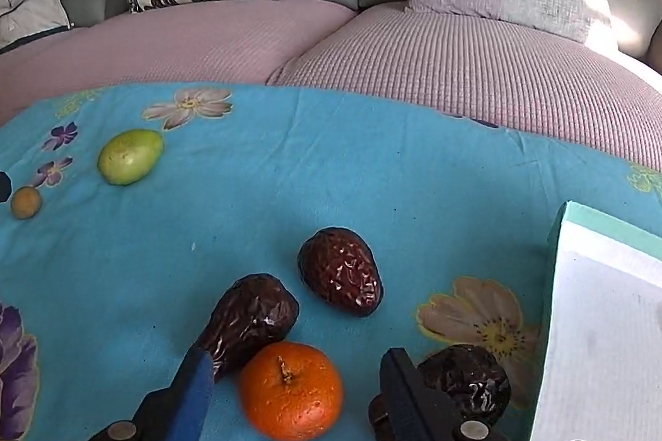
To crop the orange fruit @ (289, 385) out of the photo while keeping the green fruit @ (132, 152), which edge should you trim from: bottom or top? bottom
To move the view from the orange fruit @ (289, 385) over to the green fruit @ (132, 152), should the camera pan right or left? left
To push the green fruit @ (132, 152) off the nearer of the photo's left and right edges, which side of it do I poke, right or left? right
